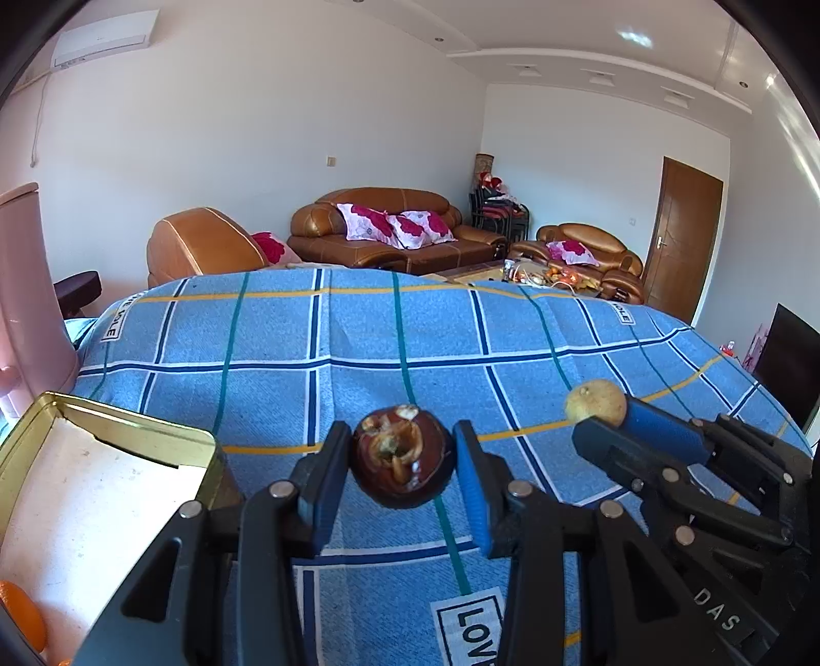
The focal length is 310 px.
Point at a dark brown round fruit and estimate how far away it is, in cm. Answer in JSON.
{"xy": [403, 454], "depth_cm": 10.2}
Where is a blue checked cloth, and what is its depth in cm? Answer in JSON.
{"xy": [260, 359], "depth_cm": 25.0}
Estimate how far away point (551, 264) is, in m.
2.735
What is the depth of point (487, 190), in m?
3.502
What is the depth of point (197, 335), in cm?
24.8
